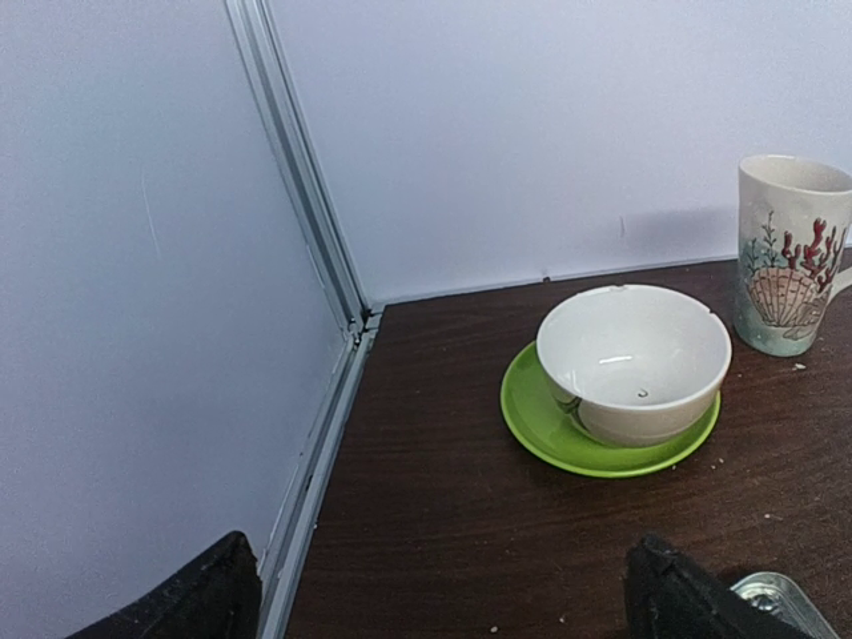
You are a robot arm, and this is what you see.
Prompt: Would a gripper entering from the left border of the photo reach the white bowl at [637, 352] sooner than one entering from the right border?
a. no
b. yes
Response: a. no

Prompt: To look directly at the patterned mug, should a person facing the camera head-on turn right or left?
a. left
b. right
Response: a. left

Prompt: Should a rope on the patterned mug be pulled rightwards to centre it in the frame?
a. no
b. yes
Response: a. no

